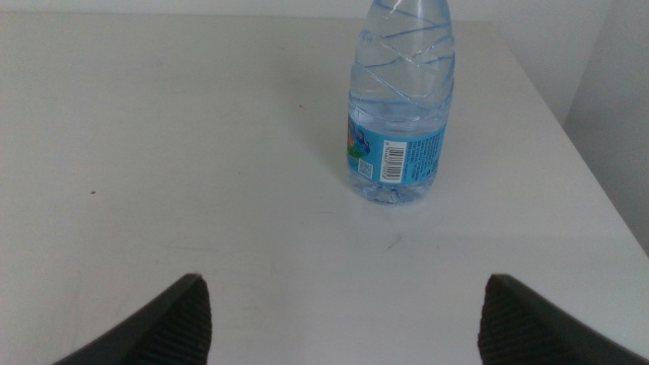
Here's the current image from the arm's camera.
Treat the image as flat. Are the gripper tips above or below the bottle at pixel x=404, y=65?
below
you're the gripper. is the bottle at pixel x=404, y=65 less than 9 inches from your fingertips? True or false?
true
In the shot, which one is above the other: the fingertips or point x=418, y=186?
point x=418, y=186
